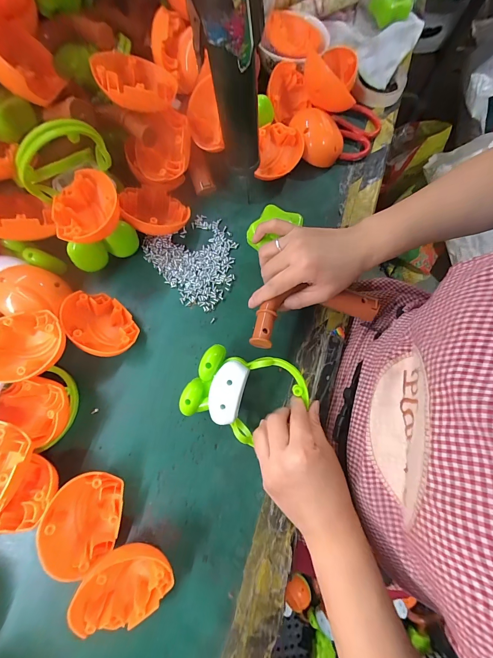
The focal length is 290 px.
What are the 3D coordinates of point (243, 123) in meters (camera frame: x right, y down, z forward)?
(-0.003, -0.209, 0.292)

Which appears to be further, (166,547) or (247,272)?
(247,272)

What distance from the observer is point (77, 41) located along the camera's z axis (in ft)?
1.056

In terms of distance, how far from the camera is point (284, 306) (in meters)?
0.324

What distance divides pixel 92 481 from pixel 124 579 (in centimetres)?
11.0

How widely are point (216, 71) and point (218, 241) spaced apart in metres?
0.186

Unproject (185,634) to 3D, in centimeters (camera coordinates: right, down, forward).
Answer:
(-6.1, 30.3, 28.5)

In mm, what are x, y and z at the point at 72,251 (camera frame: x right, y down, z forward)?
(-205, -91, 337)

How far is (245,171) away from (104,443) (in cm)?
36.5

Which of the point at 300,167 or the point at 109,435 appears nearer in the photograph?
the point at 109,435

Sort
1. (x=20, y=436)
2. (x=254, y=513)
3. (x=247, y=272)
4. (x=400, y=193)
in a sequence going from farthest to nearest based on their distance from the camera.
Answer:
(x=400, y=193), (x=247, y=272), (x=254, y=513), (x=20, y=436)

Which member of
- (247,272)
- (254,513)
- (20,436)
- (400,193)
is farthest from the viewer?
(400,193)

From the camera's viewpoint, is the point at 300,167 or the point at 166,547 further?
the point at 300,167

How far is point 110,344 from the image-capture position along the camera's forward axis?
1.167ft

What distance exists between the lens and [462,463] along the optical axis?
0.513 ft

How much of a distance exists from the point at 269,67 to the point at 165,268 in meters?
0.350

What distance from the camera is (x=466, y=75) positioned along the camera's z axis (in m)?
0.957

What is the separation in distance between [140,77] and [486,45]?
120.8 cm

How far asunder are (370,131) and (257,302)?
1.193 ft

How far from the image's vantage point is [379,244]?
0.293 m

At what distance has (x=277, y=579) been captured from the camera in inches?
11.65

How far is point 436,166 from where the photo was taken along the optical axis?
0.870 metres

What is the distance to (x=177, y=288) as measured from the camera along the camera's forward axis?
38.3cm
